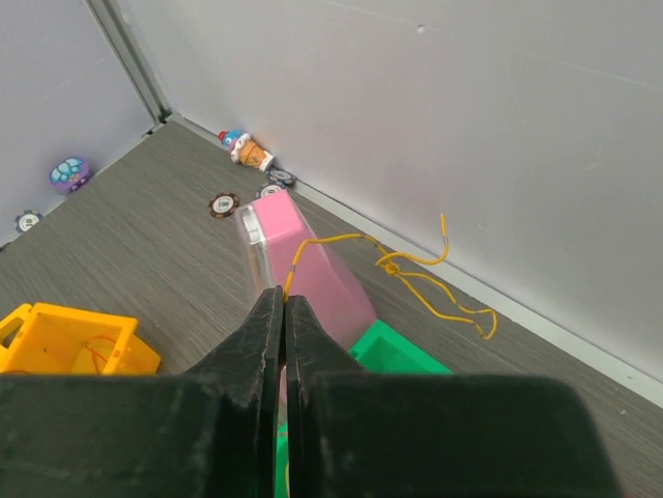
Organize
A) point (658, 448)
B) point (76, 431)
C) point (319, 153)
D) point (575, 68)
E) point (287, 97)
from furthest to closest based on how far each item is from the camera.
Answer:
point (319, 153) > point (287, 97) > point (658, 448) > point (575, 68) > point (76, 431)

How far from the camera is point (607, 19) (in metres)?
0.23

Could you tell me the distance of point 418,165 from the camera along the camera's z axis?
0.41 meters

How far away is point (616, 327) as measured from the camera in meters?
0.38

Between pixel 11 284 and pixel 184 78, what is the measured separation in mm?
355

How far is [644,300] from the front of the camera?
344 mm

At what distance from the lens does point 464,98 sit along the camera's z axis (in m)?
0.32

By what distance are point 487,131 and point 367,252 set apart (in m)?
0.20

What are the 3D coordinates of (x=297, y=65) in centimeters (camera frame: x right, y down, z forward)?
(-3.3, -17.3, 42.2)

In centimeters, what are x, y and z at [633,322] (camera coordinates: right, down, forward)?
(23.3, 5.7, 36.7)

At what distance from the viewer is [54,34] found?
55.9cm

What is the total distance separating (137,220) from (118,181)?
0.09 meters

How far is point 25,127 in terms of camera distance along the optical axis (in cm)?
58.5

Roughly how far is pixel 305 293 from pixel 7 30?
53.1 centimetres

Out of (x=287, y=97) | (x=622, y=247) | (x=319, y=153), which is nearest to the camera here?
(x=622, y=247)

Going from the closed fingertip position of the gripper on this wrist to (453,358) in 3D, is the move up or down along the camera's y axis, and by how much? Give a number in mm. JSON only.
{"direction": "down", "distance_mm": 81}

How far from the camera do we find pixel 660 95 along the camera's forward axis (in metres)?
0.24

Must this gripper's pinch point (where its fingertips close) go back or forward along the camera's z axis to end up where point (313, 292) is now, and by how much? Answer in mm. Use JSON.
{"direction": "forward", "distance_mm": 160}

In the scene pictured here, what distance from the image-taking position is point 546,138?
0.30 metres

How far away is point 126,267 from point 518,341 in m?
0.43

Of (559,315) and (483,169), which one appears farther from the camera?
(559,315)

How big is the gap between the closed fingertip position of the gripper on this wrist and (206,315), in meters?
0.35

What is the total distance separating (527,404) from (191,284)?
1.621 ft

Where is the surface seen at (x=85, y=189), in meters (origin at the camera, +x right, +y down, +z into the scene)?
(-0.356, -0.086, 0.615)

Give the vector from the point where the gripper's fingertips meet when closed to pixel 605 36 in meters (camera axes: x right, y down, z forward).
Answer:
(0.156, -0.126, 0.092)

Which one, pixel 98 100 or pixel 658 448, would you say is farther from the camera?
pixel 98 100

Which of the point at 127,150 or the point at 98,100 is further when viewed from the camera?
the point at 127,150
